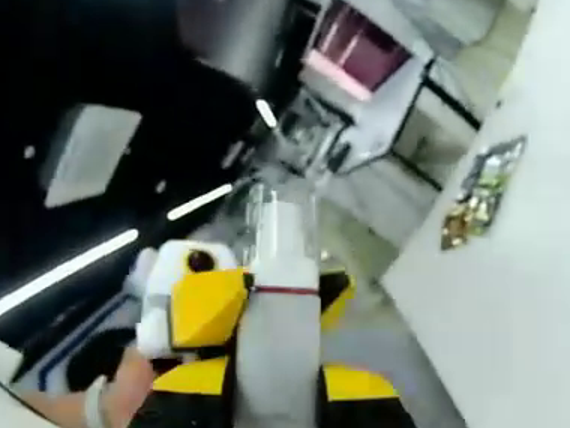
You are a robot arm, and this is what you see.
how far away is point (482, 18) from the camera in this shot
A) 12.5 inches B) 46.9 inches C) 24.2 inches D) 90.8 inches
=> D
Checking: how far is the pale bottle located at (272, 368) from point (482, 18)?
A) 296.8 inches B) 205.4 inches C) 428.7 inches D) 142.2 inches
=> D
In this picture, how far from the camera is the pale bottle located at (272, 368)?
A) 3.5 inches B) 5.0 inches
=> A
Which has the larger distance to the camera, point (444, 15) or point (318, 404)?
A) point (318, 404) B) point (444, 15)
=> B
Next: point (173, 425) or point (204, 307), which is closer to the camera?
A) point (173, 425) B) point (204, 307)
=> A
Is point (431, 283) less than 30 inches out from the lens?
A) Yes B) No
=> A
What's the depth to point (353, 388)?
A) 6.6 inches B) 0.9 inches C) 1.7 inches D) 3.4 inches
=> D
